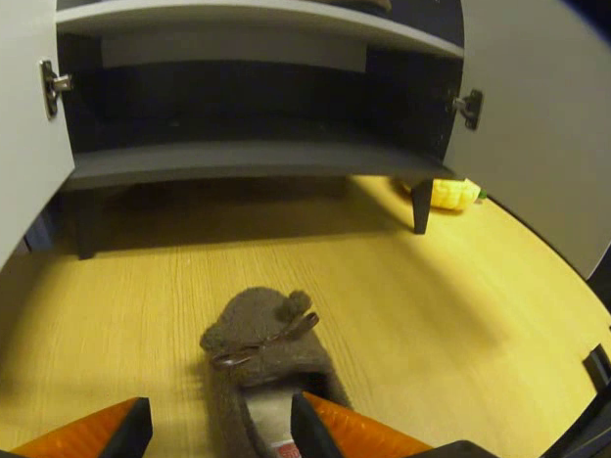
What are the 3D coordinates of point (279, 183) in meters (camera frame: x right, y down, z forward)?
(-0.044, -0.092, 0.553)

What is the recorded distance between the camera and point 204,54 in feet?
1.463

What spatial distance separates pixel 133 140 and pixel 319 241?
286 millimetres

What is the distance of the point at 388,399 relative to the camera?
0.229 m

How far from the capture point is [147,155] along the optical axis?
0.299 meters

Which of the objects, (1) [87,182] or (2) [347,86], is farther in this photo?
(2) [347,86]

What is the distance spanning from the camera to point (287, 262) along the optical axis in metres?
0.369

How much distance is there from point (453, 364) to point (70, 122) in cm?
49.7

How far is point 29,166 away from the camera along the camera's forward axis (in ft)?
0.530

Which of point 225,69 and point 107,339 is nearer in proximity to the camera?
point 107,339

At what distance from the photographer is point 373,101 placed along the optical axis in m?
0.534

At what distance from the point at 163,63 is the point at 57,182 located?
0.355 m

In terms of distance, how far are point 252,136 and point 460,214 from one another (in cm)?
42.9

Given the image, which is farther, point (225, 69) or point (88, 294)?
point (225, 69)

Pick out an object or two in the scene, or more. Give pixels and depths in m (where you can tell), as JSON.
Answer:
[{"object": "brown slipper", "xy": [269, 408]}, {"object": "shoe cabinet", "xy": [259, 159], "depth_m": 0.321}, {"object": "yellow wooden floor", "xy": [103, 330], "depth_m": 0.237}]

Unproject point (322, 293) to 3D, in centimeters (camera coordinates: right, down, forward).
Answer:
(2.0, 7.8, 33.3)

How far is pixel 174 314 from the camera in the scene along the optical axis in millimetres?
274

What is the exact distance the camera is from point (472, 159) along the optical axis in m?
0.349
